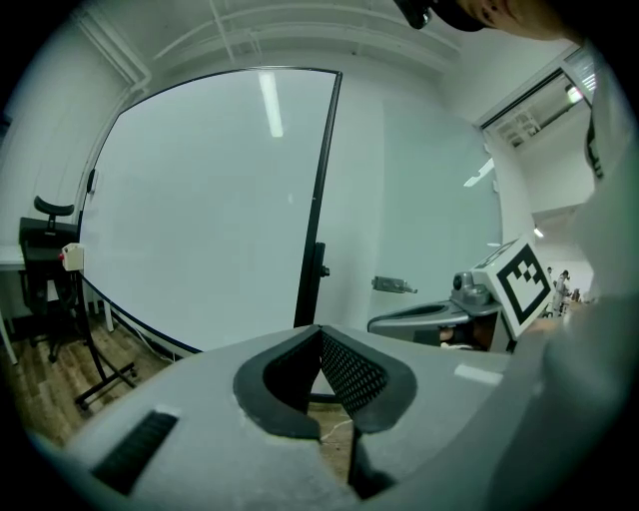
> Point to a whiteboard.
(200, 201)
